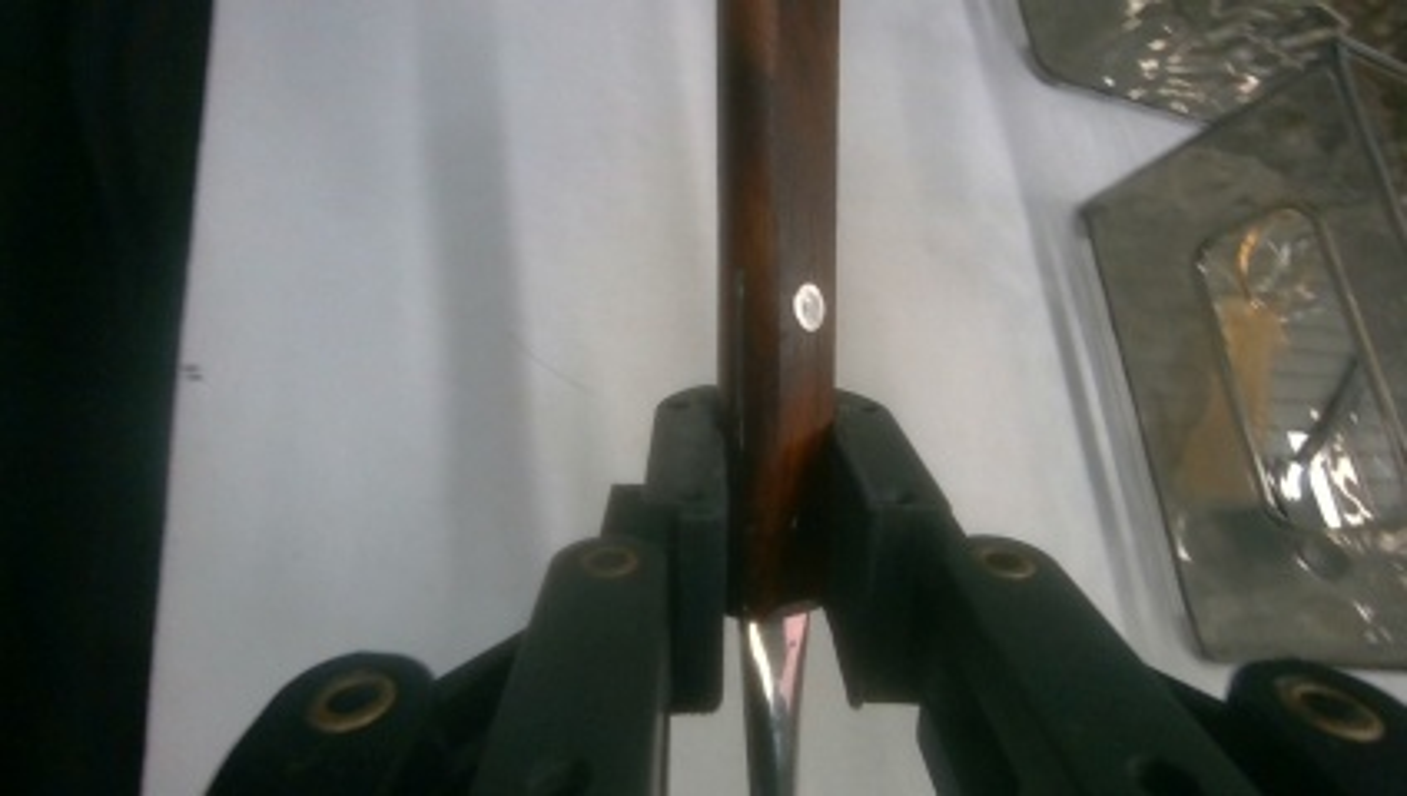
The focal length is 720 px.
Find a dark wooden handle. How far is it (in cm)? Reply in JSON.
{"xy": [778, 34], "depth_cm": 7.3}
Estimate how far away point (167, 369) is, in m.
0.122
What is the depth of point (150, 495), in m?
0.116
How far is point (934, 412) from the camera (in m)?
0.190
